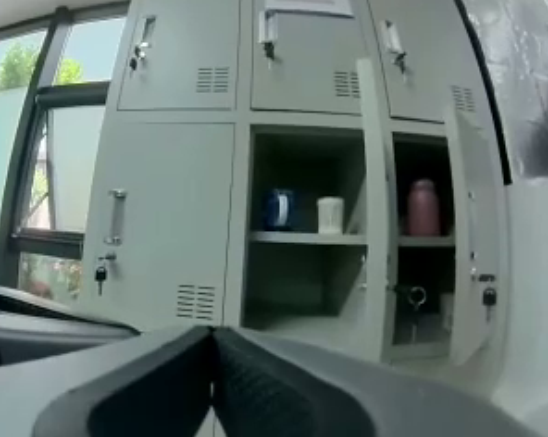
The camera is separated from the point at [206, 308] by 49.6 centimetres.
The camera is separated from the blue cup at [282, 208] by 57.2 centimetres.
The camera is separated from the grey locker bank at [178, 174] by 51.1 centimetres.
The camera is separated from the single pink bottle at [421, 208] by 64.8 centimetres.
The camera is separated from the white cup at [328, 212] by 60.3 centimetres.
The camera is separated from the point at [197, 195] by 51.2 centimetres.
